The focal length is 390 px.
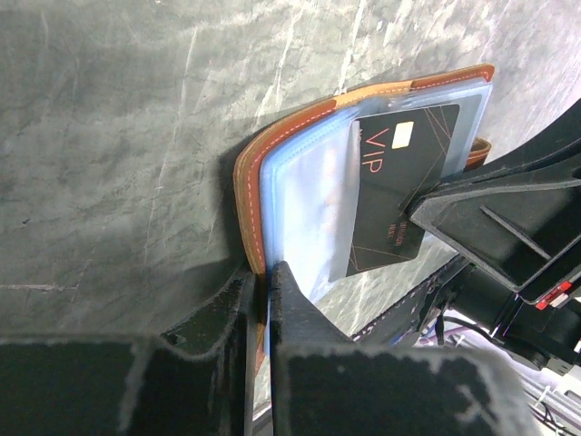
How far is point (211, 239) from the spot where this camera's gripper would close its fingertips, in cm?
2.9

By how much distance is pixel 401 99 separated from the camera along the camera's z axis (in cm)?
16.3

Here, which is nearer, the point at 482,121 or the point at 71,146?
the point at 71,146

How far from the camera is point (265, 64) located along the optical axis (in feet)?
0.37

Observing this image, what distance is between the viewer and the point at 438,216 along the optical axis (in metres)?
0.19

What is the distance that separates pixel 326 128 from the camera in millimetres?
136

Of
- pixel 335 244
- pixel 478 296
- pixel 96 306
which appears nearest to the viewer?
pixel 96 306

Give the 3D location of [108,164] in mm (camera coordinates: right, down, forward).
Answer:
(-42, -12, 90)

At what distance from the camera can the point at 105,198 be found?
0.09 m

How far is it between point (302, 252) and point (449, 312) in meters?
0.41

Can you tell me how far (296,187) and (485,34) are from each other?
0.560 ft

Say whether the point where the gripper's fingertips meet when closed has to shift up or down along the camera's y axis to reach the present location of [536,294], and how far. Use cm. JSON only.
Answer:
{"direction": "down", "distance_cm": 2.1}

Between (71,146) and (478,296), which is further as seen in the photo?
(478,296)

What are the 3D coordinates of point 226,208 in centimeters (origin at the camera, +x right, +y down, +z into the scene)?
(-2.1, -0.3, 12.8)

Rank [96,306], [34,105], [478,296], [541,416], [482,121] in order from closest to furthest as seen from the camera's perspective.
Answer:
[34,105] < [96,306] < [482,121] < [478,296] < [541,416]

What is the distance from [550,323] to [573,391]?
0.47m

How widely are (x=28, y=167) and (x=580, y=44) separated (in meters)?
0.58

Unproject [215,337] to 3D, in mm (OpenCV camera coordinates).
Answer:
(-15, 24, 79)

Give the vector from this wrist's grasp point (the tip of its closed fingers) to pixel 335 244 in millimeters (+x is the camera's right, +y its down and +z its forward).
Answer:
(29, -6, 31)

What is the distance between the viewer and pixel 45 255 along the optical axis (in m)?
0.09

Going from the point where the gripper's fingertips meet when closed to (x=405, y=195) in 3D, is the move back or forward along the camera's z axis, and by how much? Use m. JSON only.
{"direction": "forward", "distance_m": 0.037}

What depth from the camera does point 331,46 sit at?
131mm

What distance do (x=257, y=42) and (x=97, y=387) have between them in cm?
9.8

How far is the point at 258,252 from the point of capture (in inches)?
5.05

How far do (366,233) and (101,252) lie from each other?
0.12m

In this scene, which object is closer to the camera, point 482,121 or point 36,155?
point 36,155

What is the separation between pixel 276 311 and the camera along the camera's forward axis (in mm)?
95
